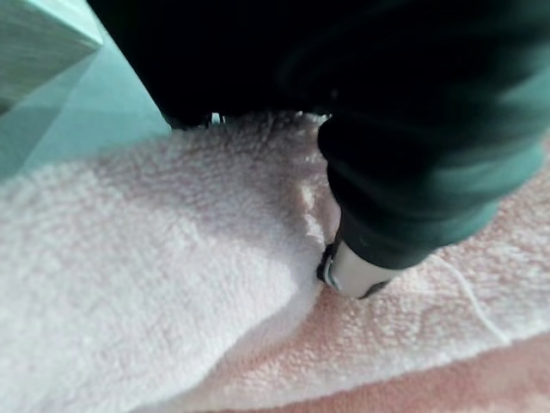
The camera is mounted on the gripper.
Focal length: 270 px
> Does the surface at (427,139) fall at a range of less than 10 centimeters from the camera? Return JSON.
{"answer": true}
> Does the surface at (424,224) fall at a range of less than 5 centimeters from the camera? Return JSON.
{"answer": false}
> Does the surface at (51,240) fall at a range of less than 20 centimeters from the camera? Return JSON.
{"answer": true}
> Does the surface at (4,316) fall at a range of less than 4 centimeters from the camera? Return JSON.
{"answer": false}
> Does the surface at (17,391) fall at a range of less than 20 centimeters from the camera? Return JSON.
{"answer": true}
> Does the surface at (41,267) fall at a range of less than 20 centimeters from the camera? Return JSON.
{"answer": true}
